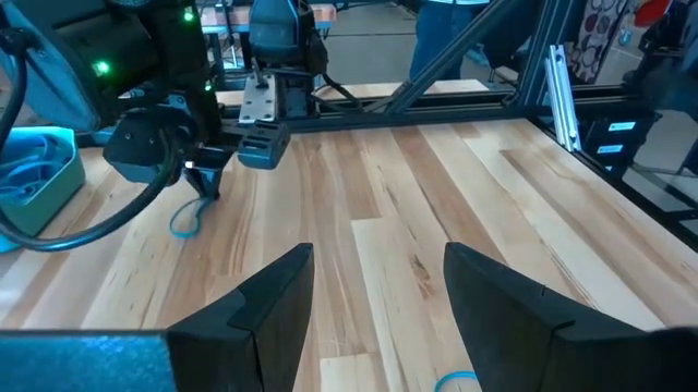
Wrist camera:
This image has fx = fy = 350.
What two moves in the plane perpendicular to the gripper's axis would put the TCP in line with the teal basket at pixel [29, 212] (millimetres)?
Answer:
Go 319 mm to the left and 71 mm down.
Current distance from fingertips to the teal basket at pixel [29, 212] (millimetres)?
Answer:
389 mm from the fingertips.
